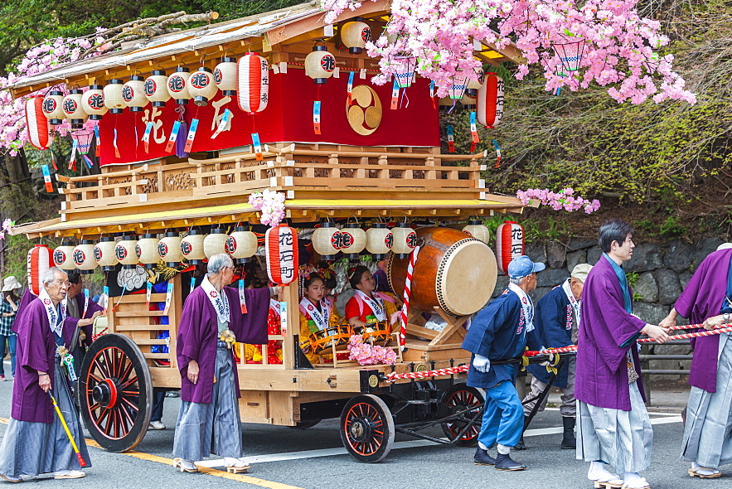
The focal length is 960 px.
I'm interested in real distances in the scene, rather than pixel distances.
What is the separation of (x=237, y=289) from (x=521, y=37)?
3.88 m

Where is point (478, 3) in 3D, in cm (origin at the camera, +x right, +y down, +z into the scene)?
(107, -230, 910)

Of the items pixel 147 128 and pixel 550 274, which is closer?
pixel 147 128

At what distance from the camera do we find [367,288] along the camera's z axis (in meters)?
9.72

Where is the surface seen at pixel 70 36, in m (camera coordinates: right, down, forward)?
(-5.45, -3.83, 17.78)

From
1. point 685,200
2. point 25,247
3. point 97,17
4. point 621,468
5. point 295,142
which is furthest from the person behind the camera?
point 25,247

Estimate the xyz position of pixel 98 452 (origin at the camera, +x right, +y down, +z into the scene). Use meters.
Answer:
(-2.66, 2.07, 9.61)

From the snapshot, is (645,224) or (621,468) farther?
(645,224)

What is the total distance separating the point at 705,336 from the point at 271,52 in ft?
16.0

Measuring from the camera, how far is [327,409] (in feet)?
30.0

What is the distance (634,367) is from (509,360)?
1.24 meters

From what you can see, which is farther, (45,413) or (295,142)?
(295,142)

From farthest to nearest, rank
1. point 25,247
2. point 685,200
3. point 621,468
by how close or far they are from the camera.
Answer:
point 25,247, point 685,200, point 621,468

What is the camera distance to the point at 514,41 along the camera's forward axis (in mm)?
10595

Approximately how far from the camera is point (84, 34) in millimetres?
18215

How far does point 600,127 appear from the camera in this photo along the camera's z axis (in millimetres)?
13812

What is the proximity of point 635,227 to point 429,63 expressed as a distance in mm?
6249

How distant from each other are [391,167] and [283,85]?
137 centimetres

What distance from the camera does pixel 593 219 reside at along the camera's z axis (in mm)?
14855

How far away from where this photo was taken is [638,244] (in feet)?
45.8

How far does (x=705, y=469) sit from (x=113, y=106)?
7.00 meters

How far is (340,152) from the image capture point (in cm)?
949

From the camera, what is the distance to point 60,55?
13726mm
